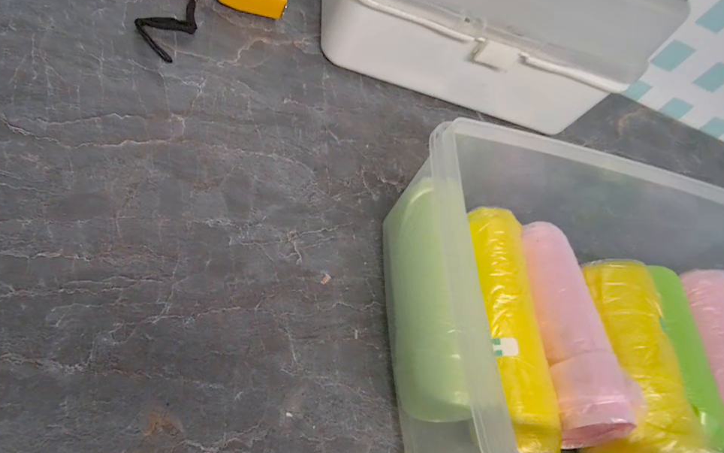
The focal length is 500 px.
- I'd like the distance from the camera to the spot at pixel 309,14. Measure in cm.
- The spot at pixel 309,14 lies at roughly 47.0 centimetres from the camera.
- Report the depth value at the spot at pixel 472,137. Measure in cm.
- The spot at pixel 472,137 is at a depth of 33.3 centimetres.
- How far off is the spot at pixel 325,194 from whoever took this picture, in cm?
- The camera is separated from the spot at pixel 325,194 by 37.6 centimetres.
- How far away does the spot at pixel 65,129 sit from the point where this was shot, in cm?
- The distance between the camera and the spot at pixel 65,129 comes out to 29.8 centimetres.
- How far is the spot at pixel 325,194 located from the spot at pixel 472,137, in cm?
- The Euclidean distance from the spot at pixel 325,194 to the spot at pixel 472,137 measures 10.5 centimetres.
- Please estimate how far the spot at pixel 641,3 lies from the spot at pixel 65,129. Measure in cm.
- Measured point to point, the spot at pixel 641,3 and the spot at pixel 65,129 are 42.5 centimetres apart.
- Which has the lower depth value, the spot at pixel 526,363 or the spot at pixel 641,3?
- In the depth comparison of the spot at pixel 526,363 and the spot at pixel 641,3, the closer one is the spot at pixel 526,363.
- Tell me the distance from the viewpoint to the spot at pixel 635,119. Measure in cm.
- Relative to the camera, the spot at pixel 635,119 sits at a depth of 63.1 centimetres.
